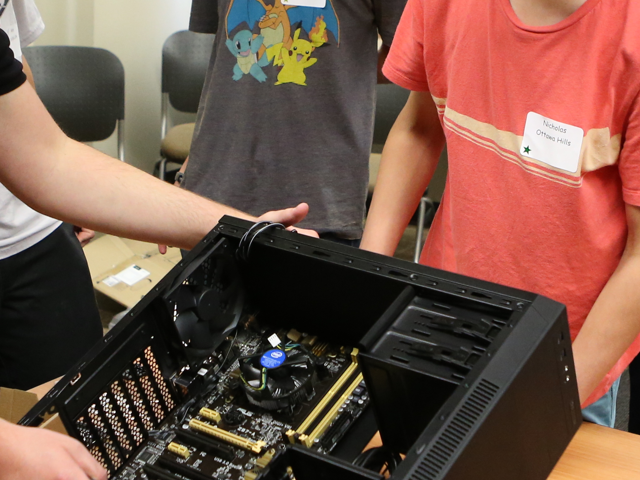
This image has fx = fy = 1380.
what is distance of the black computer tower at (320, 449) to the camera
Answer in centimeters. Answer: 116.1 cm.
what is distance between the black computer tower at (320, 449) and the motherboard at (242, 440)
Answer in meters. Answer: 0.067 m
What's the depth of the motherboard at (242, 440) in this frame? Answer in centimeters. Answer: Around 114.8 cm.
